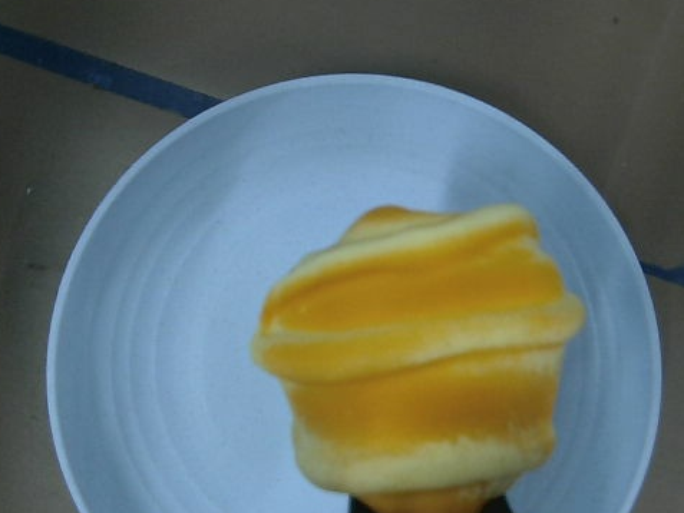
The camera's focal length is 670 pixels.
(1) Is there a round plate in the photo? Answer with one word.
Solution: Yes
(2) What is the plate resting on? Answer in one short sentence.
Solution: The plate is on a brownish surface with a dark blue line across it.
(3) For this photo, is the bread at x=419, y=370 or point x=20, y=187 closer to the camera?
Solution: The bread at x=419, y=370
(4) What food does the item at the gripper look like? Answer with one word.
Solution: Bread
